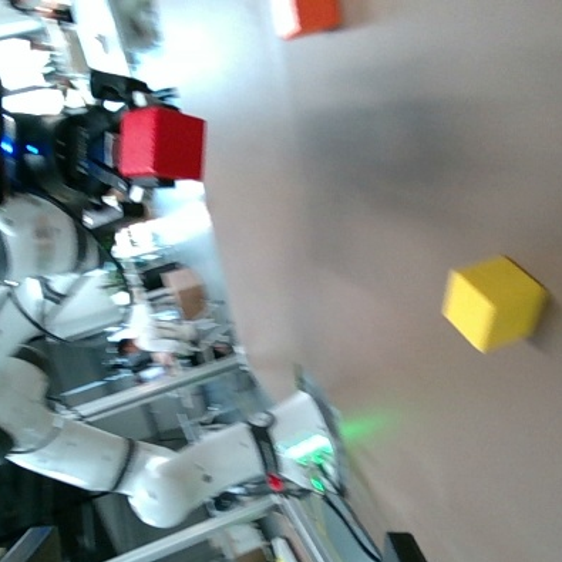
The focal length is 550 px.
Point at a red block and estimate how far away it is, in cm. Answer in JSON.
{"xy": [161, 145], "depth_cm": 42.5}
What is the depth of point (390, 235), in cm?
58.8
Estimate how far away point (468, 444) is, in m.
0.575
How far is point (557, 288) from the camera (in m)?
0.390
